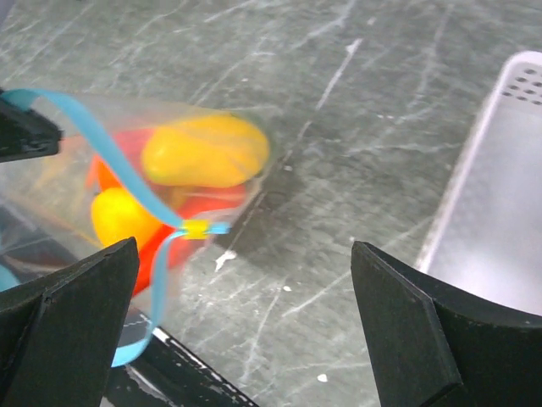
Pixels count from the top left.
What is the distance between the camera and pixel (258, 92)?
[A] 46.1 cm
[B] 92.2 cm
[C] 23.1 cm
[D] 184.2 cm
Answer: [A] 46.1 cm
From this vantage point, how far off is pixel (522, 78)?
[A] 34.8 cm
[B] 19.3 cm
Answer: [A] 34.8 cm
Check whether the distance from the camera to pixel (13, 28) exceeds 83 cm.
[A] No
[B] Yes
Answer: [A] No
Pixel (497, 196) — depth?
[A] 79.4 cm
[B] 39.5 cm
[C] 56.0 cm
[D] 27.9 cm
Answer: [B] 39.5 cm
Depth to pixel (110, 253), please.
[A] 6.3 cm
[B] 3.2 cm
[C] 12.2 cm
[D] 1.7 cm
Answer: [C] 12.2 cm
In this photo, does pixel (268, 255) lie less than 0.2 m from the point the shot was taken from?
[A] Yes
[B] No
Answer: [B] No
